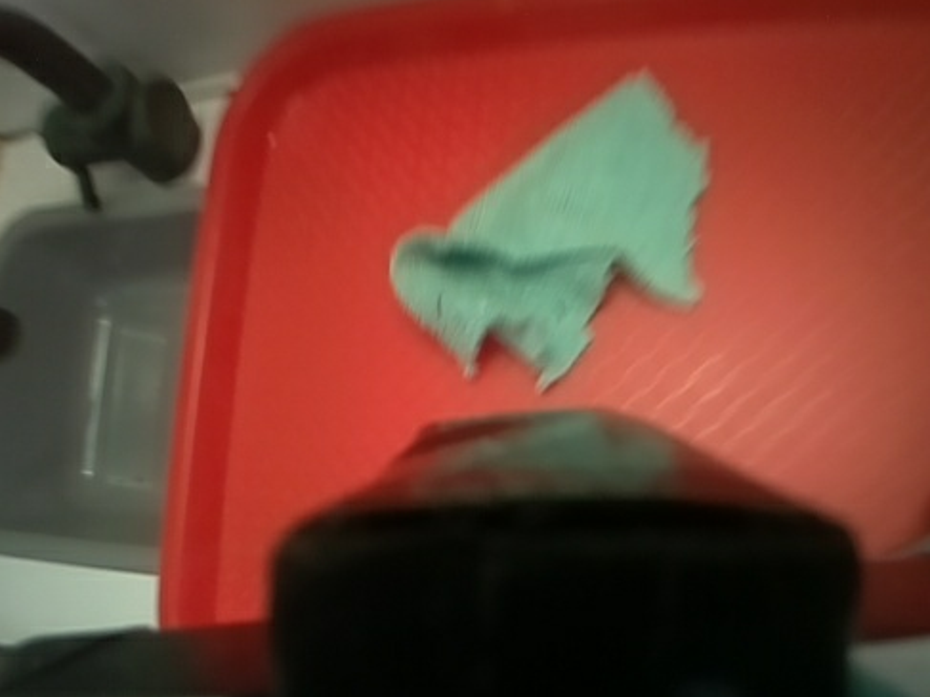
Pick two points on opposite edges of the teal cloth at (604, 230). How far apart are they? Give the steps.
Actual span ≈ 13.0 cm
Endpoints: (443, 345), (705, 159)
Span in pixels = √((705 - 443)² + (345 - 159)²) = 321 px
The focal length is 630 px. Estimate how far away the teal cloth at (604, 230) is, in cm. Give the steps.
Distance from the camera = focal length · actual span / span in pixels = 630 · 13.0 / 321 = 25.5 cm
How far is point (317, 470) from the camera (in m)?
0.273
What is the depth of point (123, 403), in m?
0.322
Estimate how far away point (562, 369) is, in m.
0.252
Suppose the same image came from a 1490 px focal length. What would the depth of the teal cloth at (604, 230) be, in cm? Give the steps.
Distance from the camera = focal length · actual span / span in pixels = 1490 · 13.0 / 321 = 60.3 cm
